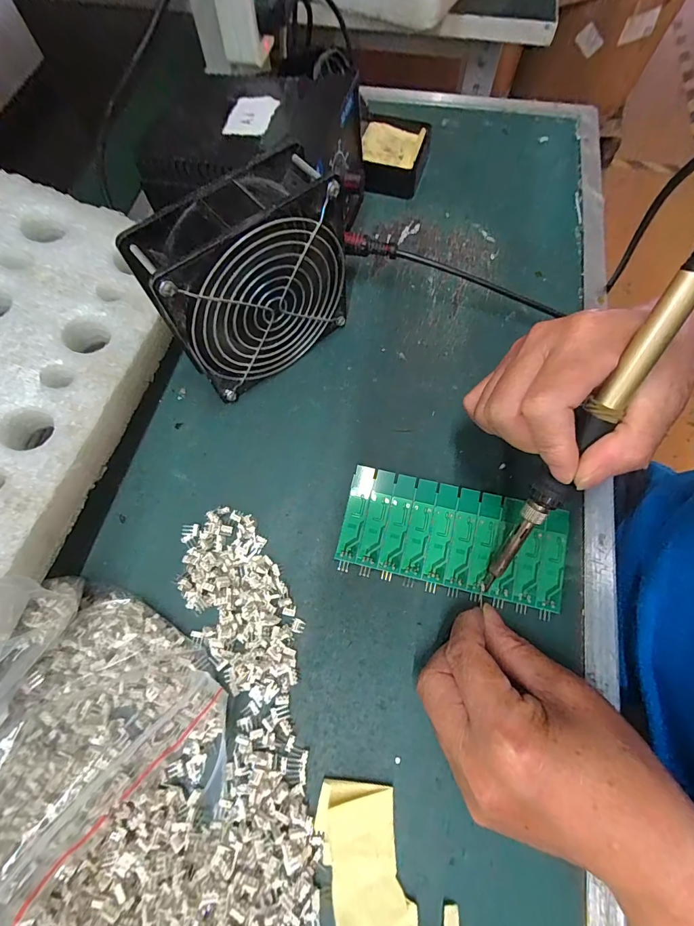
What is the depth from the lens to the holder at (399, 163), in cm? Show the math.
Edges: (396, 119), (396, 198)
Physical size parallel to the image plane ≈ 7.5 cm
Size in the image = 198 − 119 = 79 px
Focal length ≈ 400 px
Distance = focal length × physical size / size in the image = 400 × 7.5 / 79 = 38.0 cm
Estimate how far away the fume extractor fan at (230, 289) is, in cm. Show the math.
Edges: (145, 294), (340, 176)
Physical size parallel to the image plane ≈ 14.9 cm
Size in the image = √((340 − 145)² + (294 − 176)²) = 228 px
Distance = focal length × physical size / size in the image = 400 × 14.9 / 228 = 26.1 cm
